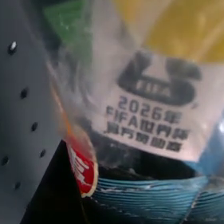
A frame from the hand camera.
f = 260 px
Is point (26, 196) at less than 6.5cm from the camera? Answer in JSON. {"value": false}
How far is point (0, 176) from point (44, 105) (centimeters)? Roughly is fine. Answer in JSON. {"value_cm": 4}
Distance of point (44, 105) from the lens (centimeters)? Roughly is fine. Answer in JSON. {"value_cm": 15}
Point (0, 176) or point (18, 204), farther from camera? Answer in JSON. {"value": "point (18, 204)"}
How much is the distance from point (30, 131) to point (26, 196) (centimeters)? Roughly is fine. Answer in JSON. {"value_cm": 5}
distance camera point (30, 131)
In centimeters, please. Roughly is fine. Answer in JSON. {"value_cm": 14}
